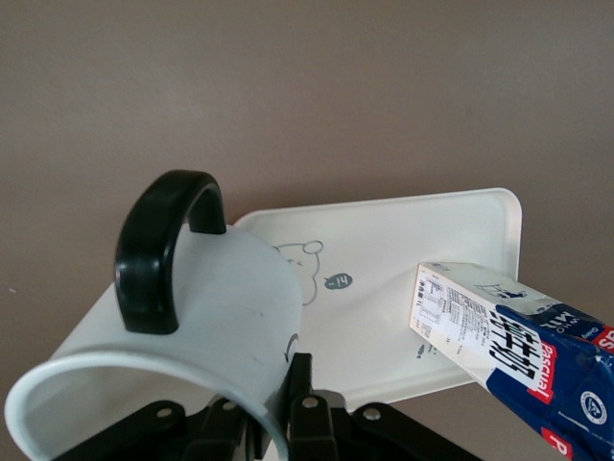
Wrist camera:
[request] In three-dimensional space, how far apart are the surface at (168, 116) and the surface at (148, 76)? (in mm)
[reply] 33 mm
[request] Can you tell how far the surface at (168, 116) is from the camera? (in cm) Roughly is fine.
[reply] 30 cm
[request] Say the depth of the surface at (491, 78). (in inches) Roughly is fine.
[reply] 14 in
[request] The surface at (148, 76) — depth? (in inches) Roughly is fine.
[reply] 11 in
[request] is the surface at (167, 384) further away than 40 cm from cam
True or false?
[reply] false
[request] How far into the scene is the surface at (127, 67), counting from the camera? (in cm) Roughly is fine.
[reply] 29 cm
